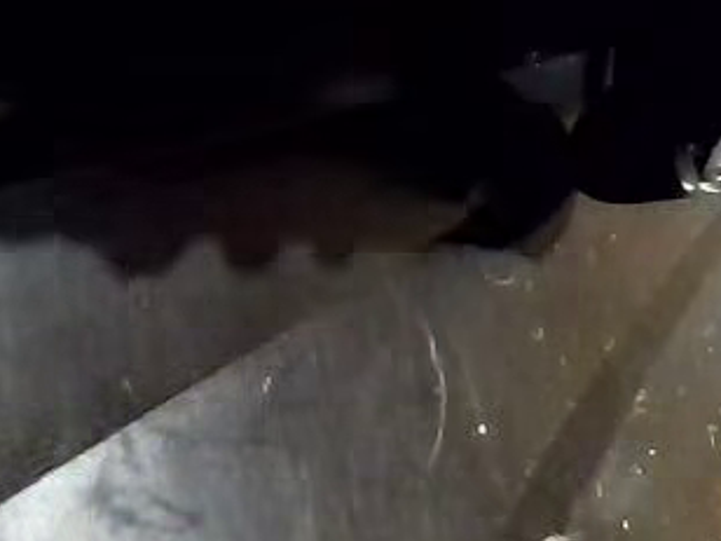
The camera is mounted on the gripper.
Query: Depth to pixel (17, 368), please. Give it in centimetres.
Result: I'd estimate 6.4 cm.
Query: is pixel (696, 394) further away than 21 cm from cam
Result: nope
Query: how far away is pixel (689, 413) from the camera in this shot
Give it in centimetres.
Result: Its depth is about 11.6 cm.
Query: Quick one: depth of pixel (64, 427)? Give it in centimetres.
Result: It's about 6.5 cm away.
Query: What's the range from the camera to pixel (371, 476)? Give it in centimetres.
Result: I'd estimate 8.0 cm.
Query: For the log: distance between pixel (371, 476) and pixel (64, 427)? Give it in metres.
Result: I get 0.033 m.
